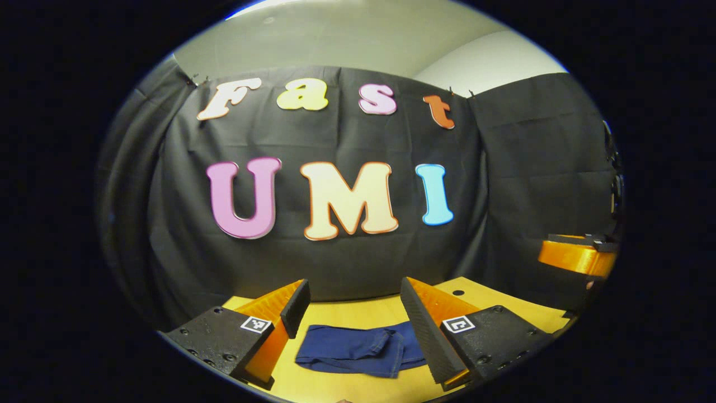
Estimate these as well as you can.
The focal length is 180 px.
Along the camera's viewing axis, the pale wooden table @ 492,299 is 440 mm out.
Of the two, point 236,91 and point 477,164, the one nearest the camera is point 236,91.
In camera coordinates, point 228,286 has a depth of 512 mm.
The camera is separated from point 348,237 by 605 mm.
In this image, the depth of point 408,131 is roughly 715 mm.
The camera sees point 395,274 at a depth of 644 mm.
The camera sees point 225,289 at a depth of 508 mm.
